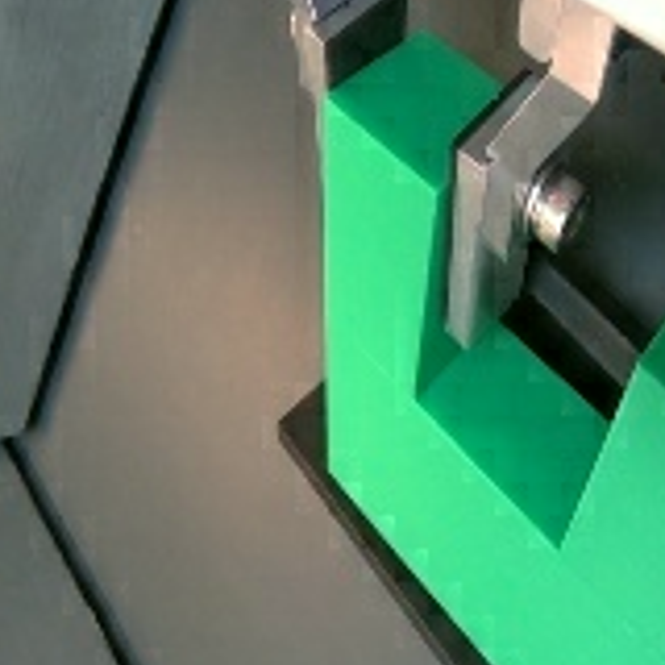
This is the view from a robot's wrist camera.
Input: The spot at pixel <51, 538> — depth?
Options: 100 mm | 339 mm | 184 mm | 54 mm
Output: 339 mm
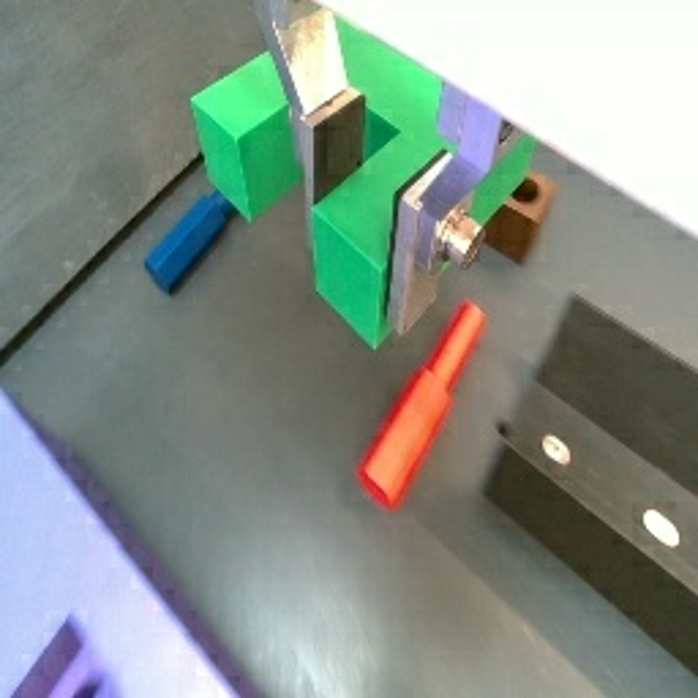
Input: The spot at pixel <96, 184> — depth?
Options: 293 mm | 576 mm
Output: 293 mm
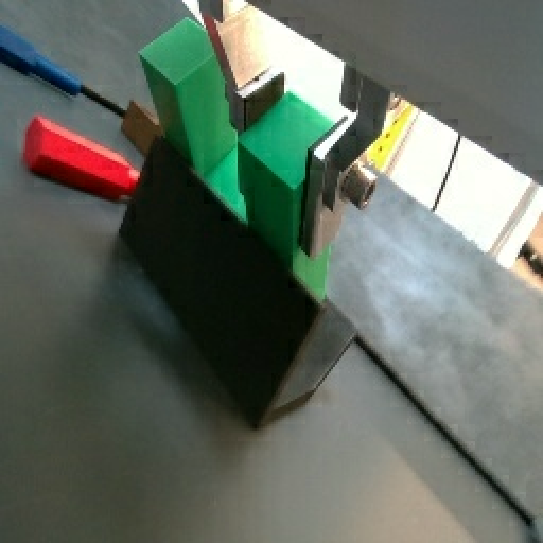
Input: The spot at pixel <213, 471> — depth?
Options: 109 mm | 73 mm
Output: 109 mm
